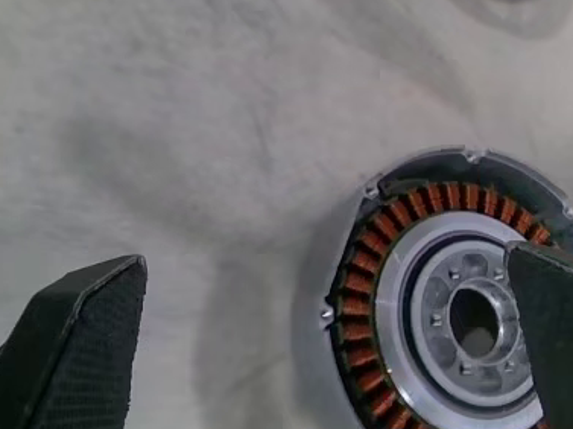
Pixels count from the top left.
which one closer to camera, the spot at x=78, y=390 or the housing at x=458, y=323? The spot at x=78, y=390
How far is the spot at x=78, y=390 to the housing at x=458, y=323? Around 11.0 centimetres
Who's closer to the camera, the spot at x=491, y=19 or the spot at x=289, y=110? The spot at x=289, y=110
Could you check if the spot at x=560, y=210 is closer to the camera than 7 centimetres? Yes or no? No
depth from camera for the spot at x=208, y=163 Around 15.9 centimetres
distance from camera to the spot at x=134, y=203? Around 14.6 centimetres
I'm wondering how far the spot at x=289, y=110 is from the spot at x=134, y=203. Around 5.4 centimetres
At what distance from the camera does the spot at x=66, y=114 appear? Around 14.8 centimetres
